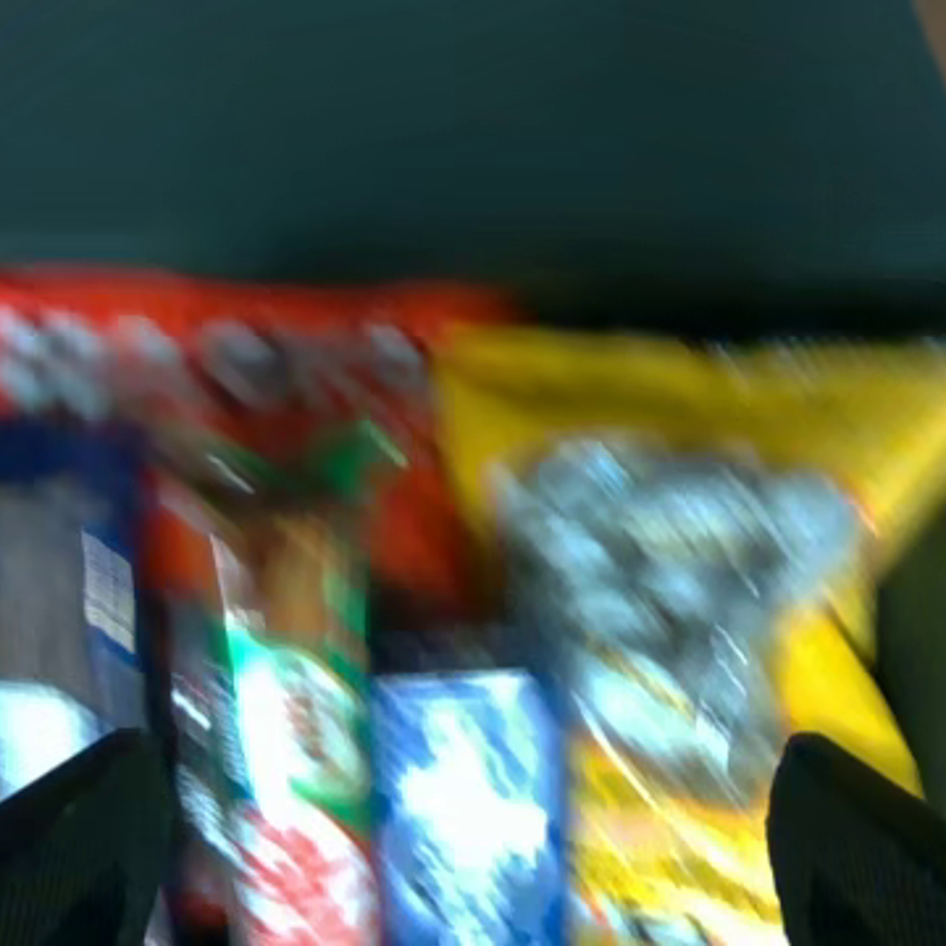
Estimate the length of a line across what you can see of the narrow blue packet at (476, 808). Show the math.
Actual span ≈ 3.5 cm
Edge pixels: (376, 811), (565, 806)
Apparent span = √((565 - 376)² + (811 - 806)²) = 189 px
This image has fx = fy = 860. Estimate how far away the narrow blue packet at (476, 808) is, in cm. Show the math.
Depth = focal length × actual span / apparent span = 860 × 3.5 / 189 = 15.9 cm
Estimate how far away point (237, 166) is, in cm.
14.4
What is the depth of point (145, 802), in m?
0.091
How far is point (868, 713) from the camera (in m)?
0.181
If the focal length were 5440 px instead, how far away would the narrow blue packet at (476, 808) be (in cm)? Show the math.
Depth = focal length × actual span / apparent span = 5440 × 3.5 / 189 = 100.7 cm
